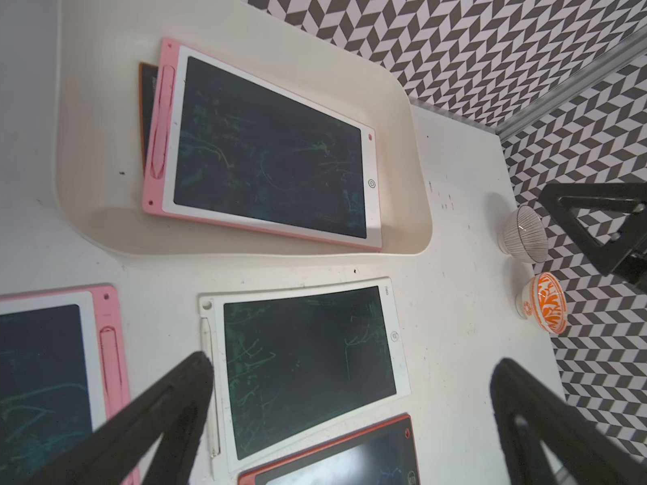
The spot at column 146, row 198 vs the spot at column 378, row 223, which is nearer the lens?
The spot at column 146, row 198.
How far does the spot at column 108, row 171 lie from the point of view of this shot? Use cm. Roughly is fine.
26 cm.
If you measured from the camera, would the spot at column 551, row 291 or the spot at column 363, row 279 be closer?
The spot at column 363, row 279.
In this picture, how far from the camera is the spot at column 122, row 112? Use cm. Roughly is fine.
28 cm.
Does the spot at column 351, row 96 sit beyond the 31 cm mark from the camera?
Yes.
